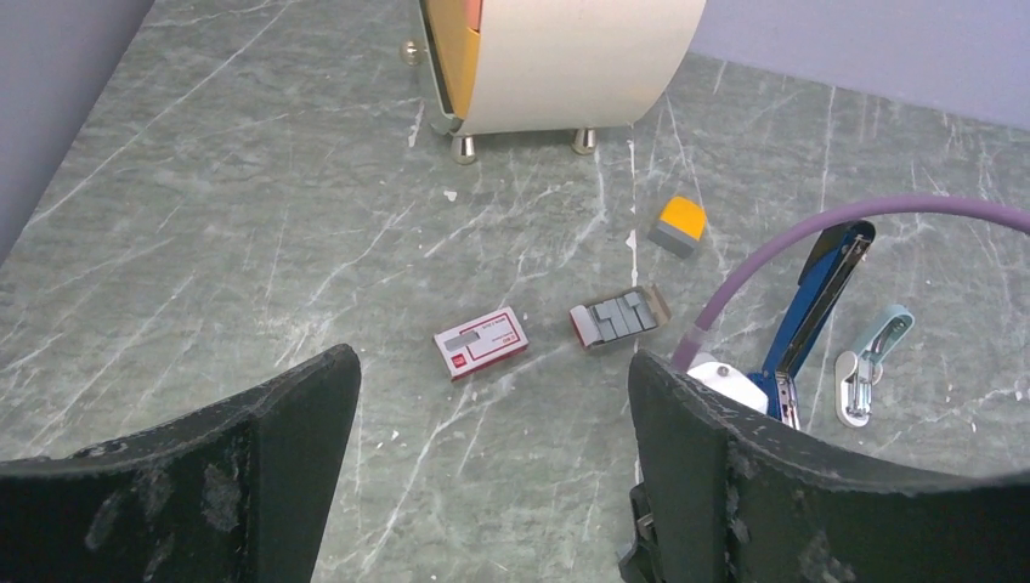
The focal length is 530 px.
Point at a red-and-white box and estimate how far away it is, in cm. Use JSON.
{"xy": [481, 343], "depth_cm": 42.0}
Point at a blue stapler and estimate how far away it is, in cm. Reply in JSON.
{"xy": [811, 310], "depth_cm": 41.5}
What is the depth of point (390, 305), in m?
0.436
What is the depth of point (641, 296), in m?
0.478
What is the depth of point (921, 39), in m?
0.600
